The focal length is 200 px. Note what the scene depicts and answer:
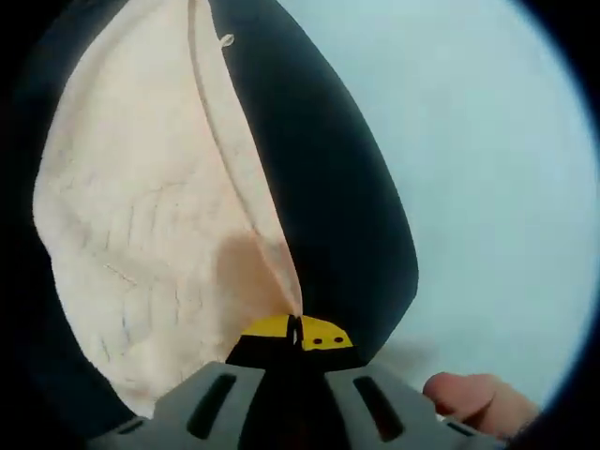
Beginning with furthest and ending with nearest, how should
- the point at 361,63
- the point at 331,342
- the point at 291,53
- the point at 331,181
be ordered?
the point at 361,63 → the point at 291,53 → the point at 331,181 → the point at 331,342

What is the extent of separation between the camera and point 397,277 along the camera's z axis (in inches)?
9.95

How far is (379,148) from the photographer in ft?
1.05

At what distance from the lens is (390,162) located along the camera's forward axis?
12.33 inches

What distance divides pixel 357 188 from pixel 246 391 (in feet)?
0.76

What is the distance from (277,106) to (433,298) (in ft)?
1.29

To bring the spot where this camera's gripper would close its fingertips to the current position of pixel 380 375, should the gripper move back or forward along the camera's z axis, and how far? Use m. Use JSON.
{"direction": "back", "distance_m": 0.077}

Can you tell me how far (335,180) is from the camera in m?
0.21

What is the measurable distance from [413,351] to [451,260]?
0.24 m

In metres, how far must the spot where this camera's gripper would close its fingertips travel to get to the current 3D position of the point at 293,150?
0.13

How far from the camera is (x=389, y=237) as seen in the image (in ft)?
0.85

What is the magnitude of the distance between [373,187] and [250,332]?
0.24 m

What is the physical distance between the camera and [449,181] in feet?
0.79

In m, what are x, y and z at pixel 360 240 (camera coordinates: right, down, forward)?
(0.068, 0.018, 0.212)

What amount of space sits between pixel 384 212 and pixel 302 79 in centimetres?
22.8

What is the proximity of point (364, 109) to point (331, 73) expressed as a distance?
3.89 inches

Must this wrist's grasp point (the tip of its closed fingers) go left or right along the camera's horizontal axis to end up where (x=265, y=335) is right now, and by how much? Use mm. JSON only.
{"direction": "left", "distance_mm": 27}

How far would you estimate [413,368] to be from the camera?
1.083ft

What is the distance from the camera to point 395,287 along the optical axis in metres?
0.24

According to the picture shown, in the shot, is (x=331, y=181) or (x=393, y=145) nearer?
(x=331, y=181)

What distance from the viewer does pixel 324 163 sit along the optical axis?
203 millimetres

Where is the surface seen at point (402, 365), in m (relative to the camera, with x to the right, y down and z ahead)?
(0.263, 0.358, 0.358)

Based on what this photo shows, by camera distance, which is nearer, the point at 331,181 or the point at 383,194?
the point at 331,181

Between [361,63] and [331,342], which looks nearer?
[331,342]

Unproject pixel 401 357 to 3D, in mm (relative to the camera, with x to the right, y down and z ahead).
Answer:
(255, 331, 361)

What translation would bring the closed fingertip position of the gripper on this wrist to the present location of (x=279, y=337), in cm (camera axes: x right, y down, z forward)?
(-2.0, -0.2, -4.5)

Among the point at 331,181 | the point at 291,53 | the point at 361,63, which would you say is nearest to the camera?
the point at 331,181
